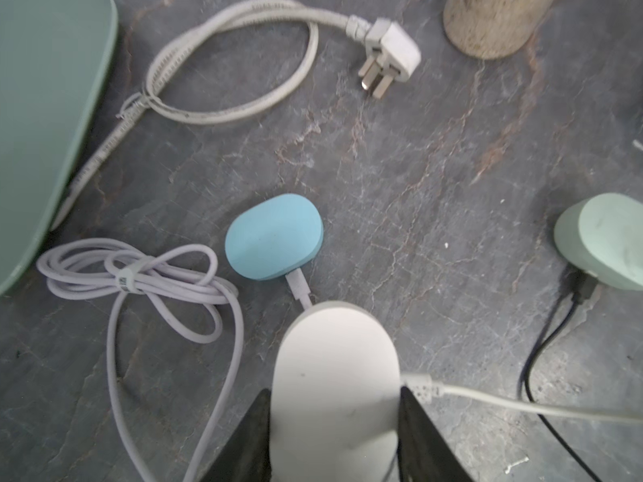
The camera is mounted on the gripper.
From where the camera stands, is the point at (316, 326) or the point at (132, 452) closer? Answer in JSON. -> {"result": "point at (316, 326)"}
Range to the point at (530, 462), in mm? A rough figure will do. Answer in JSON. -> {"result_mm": 148}
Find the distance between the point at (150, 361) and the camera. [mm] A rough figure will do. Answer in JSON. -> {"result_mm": 180}
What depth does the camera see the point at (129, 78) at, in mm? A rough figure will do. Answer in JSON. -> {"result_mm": 217}
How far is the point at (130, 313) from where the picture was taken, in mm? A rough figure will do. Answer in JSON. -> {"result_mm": 186}
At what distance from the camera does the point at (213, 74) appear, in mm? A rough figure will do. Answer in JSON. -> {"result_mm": 211}
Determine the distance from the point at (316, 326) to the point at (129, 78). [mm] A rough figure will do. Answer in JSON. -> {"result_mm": 246}
